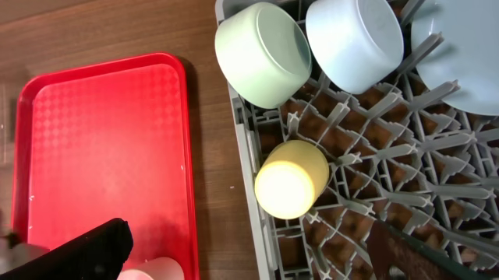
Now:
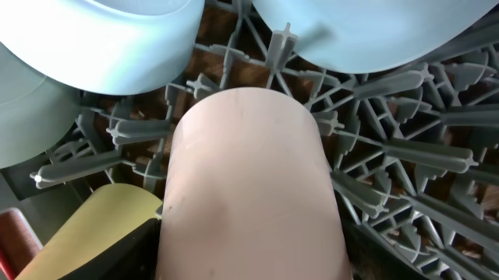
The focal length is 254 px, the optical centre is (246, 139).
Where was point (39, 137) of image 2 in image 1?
[286, 98]
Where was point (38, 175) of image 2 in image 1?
[296, 114]
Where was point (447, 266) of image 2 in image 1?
out of view
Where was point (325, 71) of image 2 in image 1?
[454, 117]
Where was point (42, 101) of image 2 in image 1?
[303, 80]
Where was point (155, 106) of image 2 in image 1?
[324, 108]
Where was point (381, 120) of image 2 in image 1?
[483, 162]
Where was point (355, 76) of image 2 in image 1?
[470, 128]
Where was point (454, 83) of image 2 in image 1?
out of view
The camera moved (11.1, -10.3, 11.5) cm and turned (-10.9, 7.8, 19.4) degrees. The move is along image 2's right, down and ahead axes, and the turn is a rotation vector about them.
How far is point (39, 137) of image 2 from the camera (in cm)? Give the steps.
Match in image 1: (286, 98)
Lens distortion: small
With the camera's turn undone = (286, 98) rotated by (10.9, -7.8, -19.4) degrees = (228, 42)
Parallax in x = 228 - 39 = 189 px
Pixels from centre = 228 - 246 = -18 px
Depth = (focal length * move right - pixels from centre * move ahead) / parallax = (254 * 11.1 - (-18) * 11.5) / 189 = (2819.4 - (-207)) / 189 = 3026.4 / 189 = 16.0 cm
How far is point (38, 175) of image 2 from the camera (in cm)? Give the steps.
Match in image 1: (296, 114)
Lens distortion: small
With the camera's turn undone = (296, 114) rotated by (10.9, -7.8, -19.4) degrees = (243, 55)
Parallax in x = 243 - 38 = 205 px
Pixels from centre = 243 - 246 = -3 px
Depth = (focal length * move right - pixels from centre * move ahead) / parallax = (254 * 11.1 - (-3) * 11.5) / 205 = (2819.4 - (-34.5)) / 205 = 2853.9 / 205 = 13.9 cm
